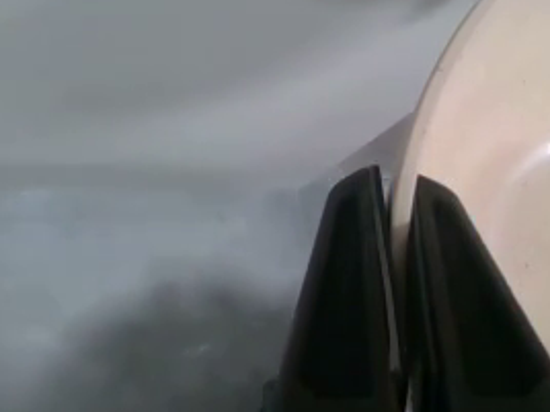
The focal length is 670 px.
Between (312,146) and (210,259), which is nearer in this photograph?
(312,146)

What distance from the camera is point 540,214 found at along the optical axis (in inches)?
6.68

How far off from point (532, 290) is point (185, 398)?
61.5 centimetres

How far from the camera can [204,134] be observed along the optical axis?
435 mm

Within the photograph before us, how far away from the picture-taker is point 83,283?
28.24 inches

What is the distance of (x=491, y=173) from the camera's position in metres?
0.162

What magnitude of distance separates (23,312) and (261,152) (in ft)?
1.141

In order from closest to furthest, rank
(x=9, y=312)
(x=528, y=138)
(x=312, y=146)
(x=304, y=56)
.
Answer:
(x=528, y=138) → (x=304, y=56) → (x=312, y=146) → (x=9, y=312)

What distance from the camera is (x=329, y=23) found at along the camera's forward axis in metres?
0.269

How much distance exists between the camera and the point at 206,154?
49.9 cm

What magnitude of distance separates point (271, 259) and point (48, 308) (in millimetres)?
241

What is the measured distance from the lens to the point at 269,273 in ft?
2.511

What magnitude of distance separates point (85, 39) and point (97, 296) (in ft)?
1.595

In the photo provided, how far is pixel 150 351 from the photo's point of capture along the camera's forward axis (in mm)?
728

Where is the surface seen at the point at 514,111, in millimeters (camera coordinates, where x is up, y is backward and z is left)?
(23, -156, -57)

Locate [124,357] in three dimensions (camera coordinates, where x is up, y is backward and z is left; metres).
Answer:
(-0.161, -0.721, 0.158)

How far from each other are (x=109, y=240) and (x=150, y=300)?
7.7 centimetres

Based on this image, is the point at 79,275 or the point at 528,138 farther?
the point at 79,275

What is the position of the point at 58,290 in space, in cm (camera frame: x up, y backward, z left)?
(-8.7, -71.1, 22.1)

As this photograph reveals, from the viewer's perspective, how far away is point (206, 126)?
1.370ft

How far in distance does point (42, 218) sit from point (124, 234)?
0.083 metres

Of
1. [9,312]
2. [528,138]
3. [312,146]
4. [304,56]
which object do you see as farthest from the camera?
[9,312]

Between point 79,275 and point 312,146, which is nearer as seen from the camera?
point 312,146
